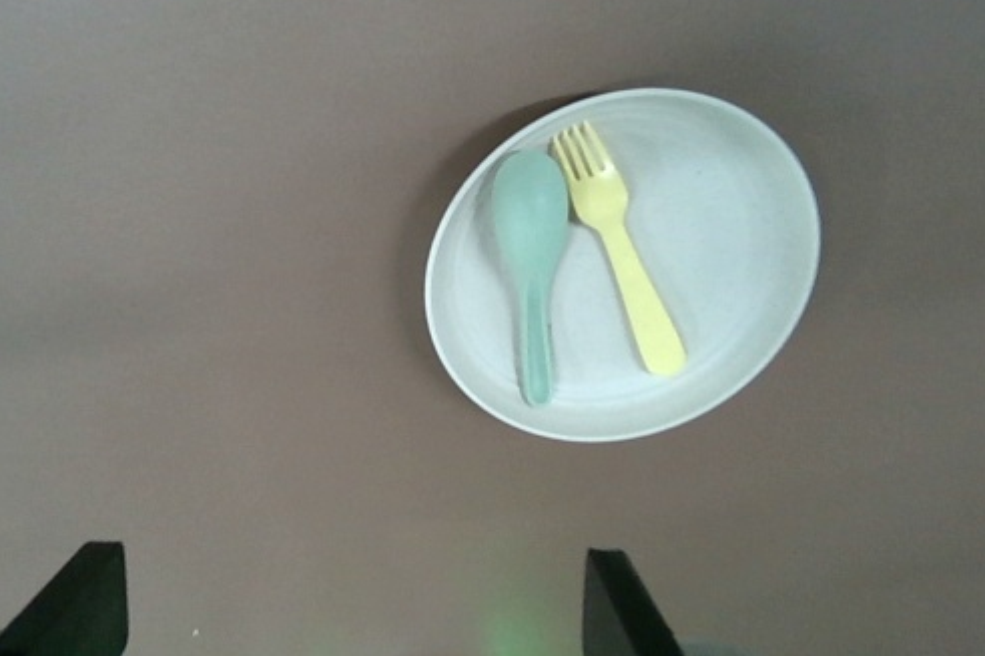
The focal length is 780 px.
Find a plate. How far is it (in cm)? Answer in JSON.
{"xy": [723, 219], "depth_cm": 40.0}
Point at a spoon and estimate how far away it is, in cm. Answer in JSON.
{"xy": [530, 195], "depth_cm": 36.7}
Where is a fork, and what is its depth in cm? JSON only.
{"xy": [596, 189], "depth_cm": 37.5}
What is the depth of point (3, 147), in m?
0.367
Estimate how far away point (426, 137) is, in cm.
37.5
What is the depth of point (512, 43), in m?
0.355
